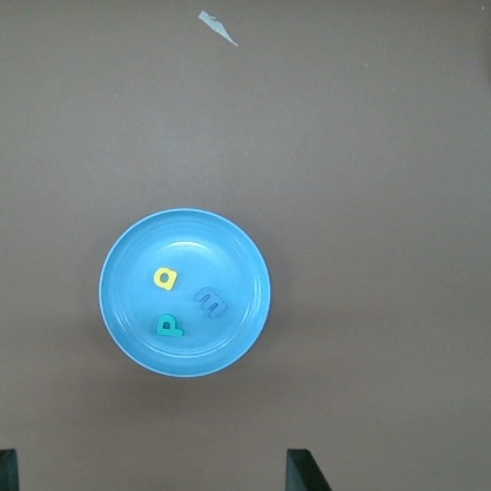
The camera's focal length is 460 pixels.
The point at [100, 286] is 28 millimeters above the table.
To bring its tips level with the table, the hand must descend 394 millimeters.
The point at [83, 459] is 0 millimeters above the table.
